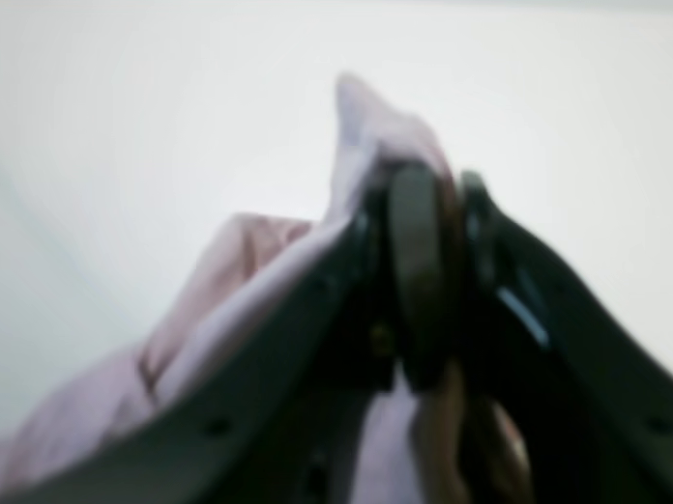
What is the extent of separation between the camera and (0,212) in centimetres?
45.1

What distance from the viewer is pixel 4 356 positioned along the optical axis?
0.39 m

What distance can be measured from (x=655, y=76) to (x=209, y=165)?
30.5 centimetres

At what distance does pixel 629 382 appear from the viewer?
0.06 metres

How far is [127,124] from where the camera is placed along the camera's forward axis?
1.461 ft

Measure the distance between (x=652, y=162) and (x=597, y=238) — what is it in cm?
5.9

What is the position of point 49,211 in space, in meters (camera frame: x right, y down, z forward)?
(-0.202, -0.029, 0.433)

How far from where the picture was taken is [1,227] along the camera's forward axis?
44.4 centimetres

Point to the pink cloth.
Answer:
(232,285)

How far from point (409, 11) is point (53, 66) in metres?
0.31

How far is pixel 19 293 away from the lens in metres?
0.41

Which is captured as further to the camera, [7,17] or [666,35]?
[7,17]

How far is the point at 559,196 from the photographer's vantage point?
0.29 m

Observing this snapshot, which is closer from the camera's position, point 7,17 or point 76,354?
point 76,354

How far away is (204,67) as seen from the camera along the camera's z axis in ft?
1.46

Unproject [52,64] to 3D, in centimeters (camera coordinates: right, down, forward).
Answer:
(-23.7, -16.2, 51.0)

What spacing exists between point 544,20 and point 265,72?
0.21 meters
